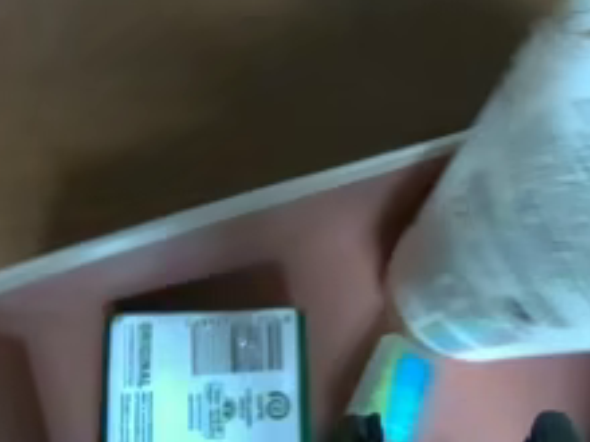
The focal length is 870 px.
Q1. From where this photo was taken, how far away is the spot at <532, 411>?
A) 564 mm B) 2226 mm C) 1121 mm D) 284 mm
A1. D)

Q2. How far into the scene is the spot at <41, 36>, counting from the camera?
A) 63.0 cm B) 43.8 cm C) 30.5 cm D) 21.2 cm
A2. C)

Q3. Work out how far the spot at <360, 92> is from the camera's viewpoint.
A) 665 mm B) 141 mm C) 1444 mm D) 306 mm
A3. D)

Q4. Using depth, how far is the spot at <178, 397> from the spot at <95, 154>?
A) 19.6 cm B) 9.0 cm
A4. B)

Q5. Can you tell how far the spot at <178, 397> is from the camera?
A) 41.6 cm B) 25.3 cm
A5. B)

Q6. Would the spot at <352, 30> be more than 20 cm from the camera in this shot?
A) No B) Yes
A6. B)

